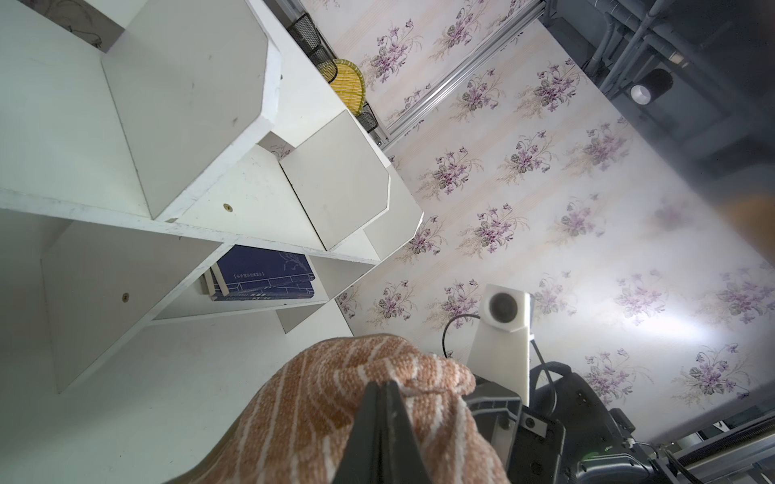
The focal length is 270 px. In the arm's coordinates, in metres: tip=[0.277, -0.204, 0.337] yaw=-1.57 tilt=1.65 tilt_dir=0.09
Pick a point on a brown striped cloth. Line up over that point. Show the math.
Brown striped cloth: pixel (294, 444)
Going straight down, the gripper lands at: (344, 416)
Gap right in the image ≈ -0.007 m
Gap up in the image ≈ -0.007 m
Image right, in the arm's axes = (cos(yaw), sin(yaw)) = (cos(-1.57), sin(-1.57)) = (0.001, -1.000)
Image up, in the arm's axes = (-sin(yaw), cos(yaw)) = (1.000, 0.001)
Move = gap right × image right + gap up × image up = -0.007 × (0.001, -1.000) + (-0.007) × (1.000, 0.001) = (-0.007, 0.007) m
New position = tip + move = (0.277, -0.204) + (-0.007, 0.007) = (0.270, -0.197) m
Length of the move = √((-0.007)² + 0.007²) = 0.010 m
Lined up already (within 0.02 m)? 0.010 < 0.02, so yes
